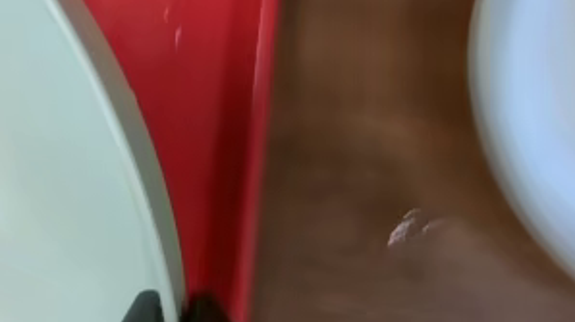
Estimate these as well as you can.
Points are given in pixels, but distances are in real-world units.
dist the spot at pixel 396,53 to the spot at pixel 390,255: 7.6 cm
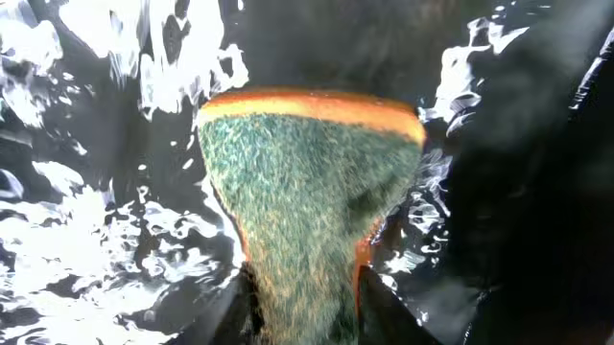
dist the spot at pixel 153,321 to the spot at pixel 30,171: 6.6 cm
